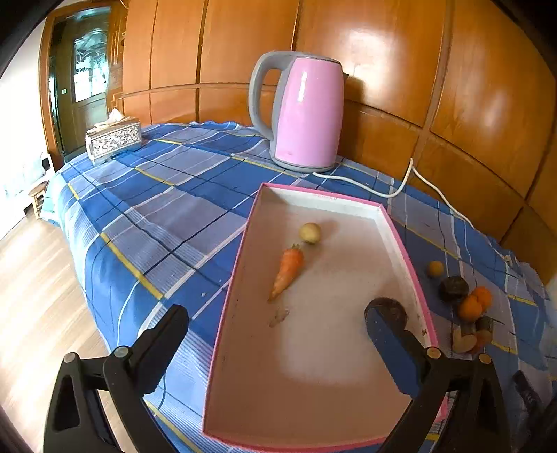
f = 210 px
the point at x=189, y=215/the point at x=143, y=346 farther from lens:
the point at x=189, y=215
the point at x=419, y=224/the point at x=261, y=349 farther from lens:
the point at x=419, y=224
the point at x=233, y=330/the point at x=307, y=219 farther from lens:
the point at x=307, y=219
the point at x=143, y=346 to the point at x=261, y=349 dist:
11.1 centimetres
